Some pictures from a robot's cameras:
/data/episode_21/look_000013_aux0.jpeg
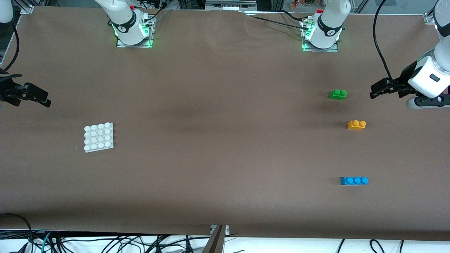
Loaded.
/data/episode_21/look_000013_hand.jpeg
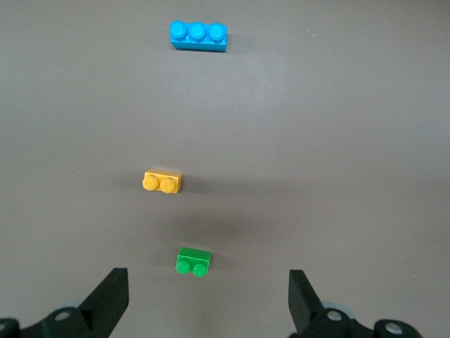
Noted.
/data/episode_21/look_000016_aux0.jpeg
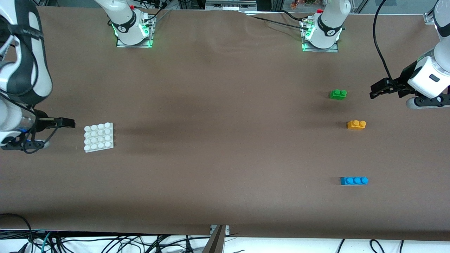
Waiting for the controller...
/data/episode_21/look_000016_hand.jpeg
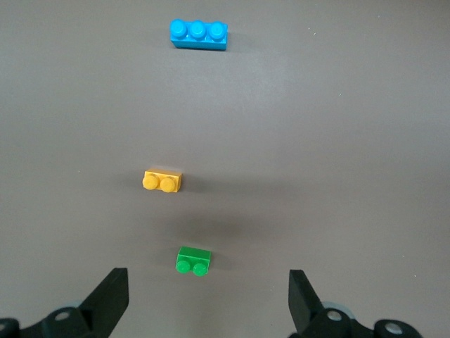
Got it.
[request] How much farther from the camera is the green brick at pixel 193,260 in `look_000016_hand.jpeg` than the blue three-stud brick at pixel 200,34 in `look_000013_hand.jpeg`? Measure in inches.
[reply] 3.4 inches
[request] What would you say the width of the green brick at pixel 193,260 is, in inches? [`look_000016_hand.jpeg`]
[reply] about 2.6 inches
